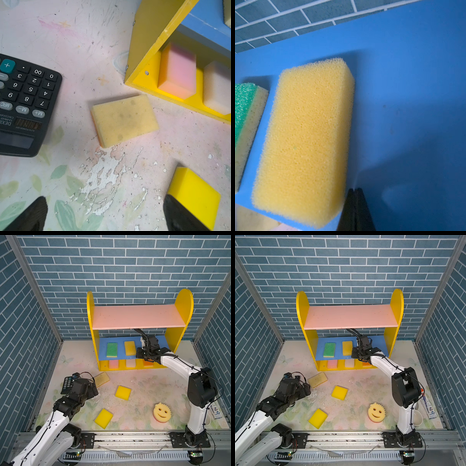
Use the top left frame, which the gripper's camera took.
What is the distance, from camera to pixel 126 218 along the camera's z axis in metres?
0.203

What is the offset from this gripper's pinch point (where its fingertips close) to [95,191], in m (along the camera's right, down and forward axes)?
(-0.023, 0.057, 0.110)

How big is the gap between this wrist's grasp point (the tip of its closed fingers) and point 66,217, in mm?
133

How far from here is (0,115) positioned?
0.527 feet

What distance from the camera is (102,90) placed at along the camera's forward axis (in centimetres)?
26.0

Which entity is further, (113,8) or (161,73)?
(113,8)

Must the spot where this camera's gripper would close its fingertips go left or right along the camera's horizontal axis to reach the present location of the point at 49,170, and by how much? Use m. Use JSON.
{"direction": "left", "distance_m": 0.091}

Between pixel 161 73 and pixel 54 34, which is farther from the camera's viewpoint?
pixel 161 73

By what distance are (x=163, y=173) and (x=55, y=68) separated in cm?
27.8

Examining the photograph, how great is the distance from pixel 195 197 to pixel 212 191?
4.3 cm

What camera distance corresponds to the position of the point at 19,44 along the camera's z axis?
8.93 inches

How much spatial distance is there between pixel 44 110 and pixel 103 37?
0.205 m

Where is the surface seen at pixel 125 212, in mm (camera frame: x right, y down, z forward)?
(17, 151, 206)

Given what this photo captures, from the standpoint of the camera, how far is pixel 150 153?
10.09 inches

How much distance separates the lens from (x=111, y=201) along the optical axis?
0.203 metres

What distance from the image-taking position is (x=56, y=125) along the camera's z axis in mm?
207

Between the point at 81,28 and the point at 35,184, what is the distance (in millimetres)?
291

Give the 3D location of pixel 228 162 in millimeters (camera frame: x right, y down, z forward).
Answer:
(263, 105, 324)

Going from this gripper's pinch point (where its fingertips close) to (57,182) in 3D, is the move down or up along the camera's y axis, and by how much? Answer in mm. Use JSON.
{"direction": "down", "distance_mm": 37}

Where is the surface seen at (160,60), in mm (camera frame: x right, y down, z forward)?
(102, -116, 320)

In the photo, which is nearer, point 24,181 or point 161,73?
point 24,181

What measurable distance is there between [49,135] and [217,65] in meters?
0.405

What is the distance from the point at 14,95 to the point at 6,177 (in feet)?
0.357

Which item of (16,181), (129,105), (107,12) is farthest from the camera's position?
(107,12)

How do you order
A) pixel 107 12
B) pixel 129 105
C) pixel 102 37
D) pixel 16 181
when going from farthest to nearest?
pixel 107 12 > pixel 102 37 > pixel 129 105 > pixel 16 181

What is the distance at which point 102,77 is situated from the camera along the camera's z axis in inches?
10.61

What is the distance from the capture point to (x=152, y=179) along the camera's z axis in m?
0.242
